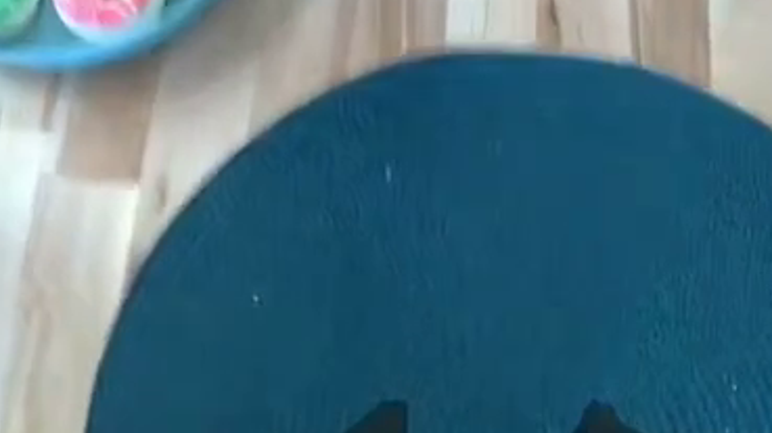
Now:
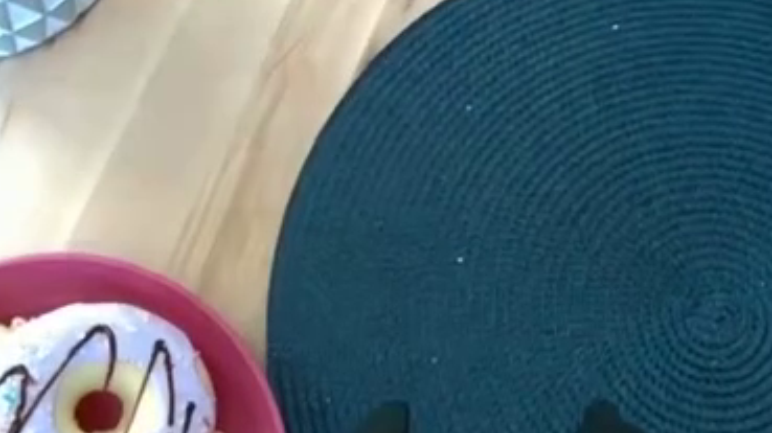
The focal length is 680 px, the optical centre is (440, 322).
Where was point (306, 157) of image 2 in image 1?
[92, 399]
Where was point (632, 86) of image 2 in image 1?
[419, 232]
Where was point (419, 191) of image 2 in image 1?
[225, 404]
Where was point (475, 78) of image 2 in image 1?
[255, 263]
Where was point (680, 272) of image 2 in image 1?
[512, 417]
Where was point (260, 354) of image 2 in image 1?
out of view
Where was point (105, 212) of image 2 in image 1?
out of view
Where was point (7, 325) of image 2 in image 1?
out of view
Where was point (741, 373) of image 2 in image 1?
out of view
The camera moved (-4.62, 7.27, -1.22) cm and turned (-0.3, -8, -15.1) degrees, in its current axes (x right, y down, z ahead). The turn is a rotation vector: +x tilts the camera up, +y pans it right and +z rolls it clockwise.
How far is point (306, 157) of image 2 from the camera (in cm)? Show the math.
In image 1: (92, 399)
Lens distortion: small
Without the rotation = (92, 399) rotated by (0.3, 8, 15.1) degrees = (197, 315)
Parallax in y = 315 - 157 = 158 px
Pixels from centre = 315 - 322 = -7 px
Depth = (focal length × move down - pixels from centre × move ahead) / parallax = (680 × 7.27 - (-7) × (-1.22)) / 158 = (4943.6 - 8.54) / 158 = 4935.06 / 158 = 31.2 cm
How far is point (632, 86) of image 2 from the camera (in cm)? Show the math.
In image 1: (419, 232)
Lens distortion: small
Without the rotation = (419, 232) rotated by (0.3, 8, 15.1) degrees = (538, 238)
Parallax in y = 238 - 86 = 152 px
Pixels from centre = 238 - 322 = -84 px
Depth = (focal length × move down - pixels from centre × move ahead) / parallax = (680 × 7.27 - (-84) × (-1.22)) / 152 = (4943.6 - 102.48) / 152 = 4841.12 / 152 = 31.8 cm
